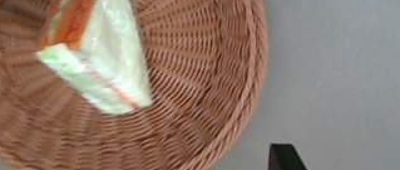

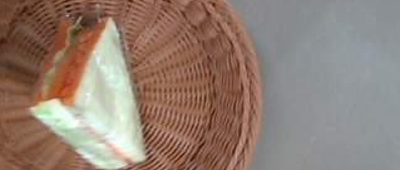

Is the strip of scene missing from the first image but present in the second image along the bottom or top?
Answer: top
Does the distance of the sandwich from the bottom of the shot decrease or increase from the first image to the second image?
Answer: decrease
